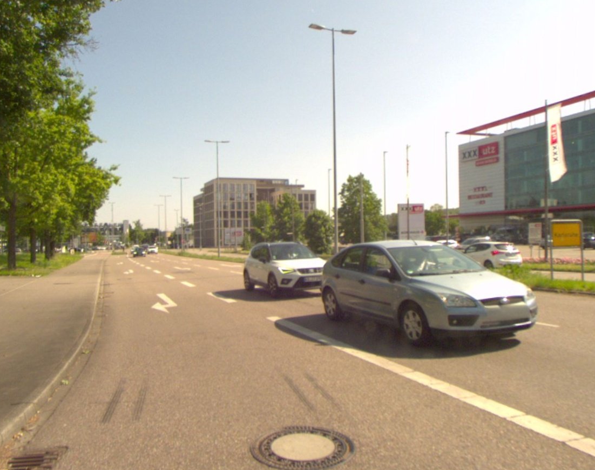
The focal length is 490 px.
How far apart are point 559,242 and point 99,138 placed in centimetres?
2713

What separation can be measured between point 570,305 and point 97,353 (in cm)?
989

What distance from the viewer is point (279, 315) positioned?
11.2 meters

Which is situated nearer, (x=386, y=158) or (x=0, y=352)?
(x=0, y=352)

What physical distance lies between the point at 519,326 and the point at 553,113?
3328 cm

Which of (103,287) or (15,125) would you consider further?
(103,287)

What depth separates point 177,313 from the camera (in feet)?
39.4

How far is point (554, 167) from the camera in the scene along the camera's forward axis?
34854mm

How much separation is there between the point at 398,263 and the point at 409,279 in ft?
3.79

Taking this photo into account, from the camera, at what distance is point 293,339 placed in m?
8.59

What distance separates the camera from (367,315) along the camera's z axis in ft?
26.4

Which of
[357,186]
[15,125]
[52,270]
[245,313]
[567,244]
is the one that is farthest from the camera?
[357,186]

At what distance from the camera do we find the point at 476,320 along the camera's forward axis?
6.30 meters

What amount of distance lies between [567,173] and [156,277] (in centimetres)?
2744

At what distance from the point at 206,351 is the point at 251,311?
4104 mm

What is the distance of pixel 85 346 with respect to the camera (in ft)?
26.1

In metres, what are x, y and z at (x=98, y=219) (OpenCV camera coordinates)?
(-22.12, -1.62, 52.75)

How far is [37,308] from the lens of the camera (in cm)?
1255

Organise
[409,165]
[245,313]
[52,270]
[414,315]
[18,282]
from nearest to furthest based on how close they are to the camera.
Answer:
[414,315], [245,313], [18,282], [52,270], [409,165]

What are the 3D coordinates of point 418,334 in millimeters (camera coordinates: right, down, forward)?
(1620, 1359, 6826)

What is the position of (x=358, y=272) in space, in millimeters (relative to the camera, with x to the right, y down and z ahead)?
(1015, 660, 8527)

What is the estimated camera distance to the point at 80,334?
883cm

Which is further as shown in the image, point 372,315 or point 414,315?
point 372,315
